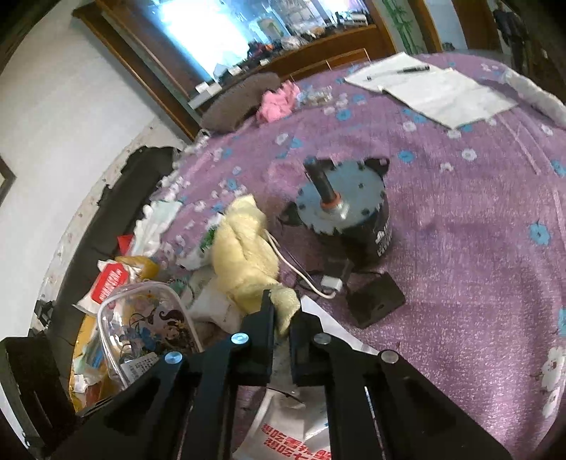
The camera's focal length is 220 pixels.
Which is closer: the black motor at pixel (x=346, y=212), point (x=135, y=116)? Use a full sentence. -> Looking at the black motor at pixel (x=346, y=212) and point (x=135, y=116), the camera sits closer to the black motor at pixel (x=346, y=212).
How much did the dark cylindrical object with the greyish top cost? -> I can't tell its price from a photo.
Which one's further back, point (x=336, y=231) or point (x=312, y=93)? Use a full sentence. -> Of point (x=336, y=231) and point (x=312, y=93), the camera is farther from point (x=312, y=93).
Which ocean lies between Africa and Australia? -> The Indian Ocean
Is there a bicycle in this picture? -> No, there isn't.
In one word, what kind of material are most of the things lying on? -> Fabric
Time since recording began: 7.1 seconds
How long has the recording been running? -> 7.1 seconds
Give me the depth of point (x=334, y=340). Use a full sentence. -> In camera coordinates, point (x=334, y=340) has a depth of 7.8 centimetres.
